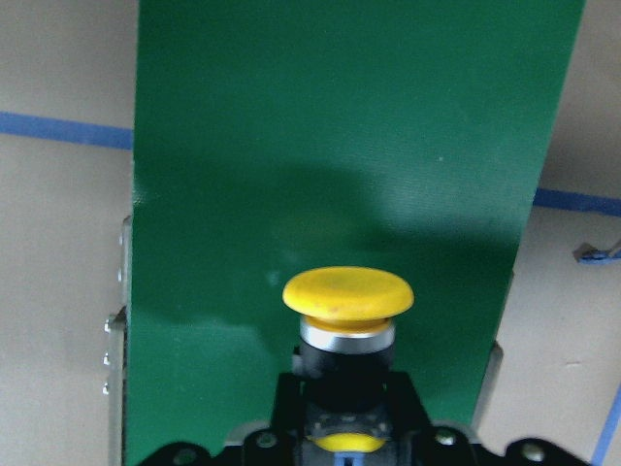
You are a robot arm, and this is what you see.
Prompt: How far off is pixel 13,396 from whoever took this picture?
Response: Its depth is about 9.8 in.

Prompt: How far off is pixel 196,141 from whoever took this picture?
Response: Its depth is about 6.0 in.

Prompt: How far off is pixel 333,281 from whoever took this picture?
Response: Its depth is about 5.7 in.

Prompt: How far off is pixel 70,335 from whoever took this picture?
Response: Its depth is about 9.6 in.

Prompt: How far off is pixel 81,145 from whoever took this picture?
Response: Its depth is about 8.6 in.

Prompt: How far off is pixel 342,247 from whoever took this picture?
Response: Its depth is about 6.7 in.

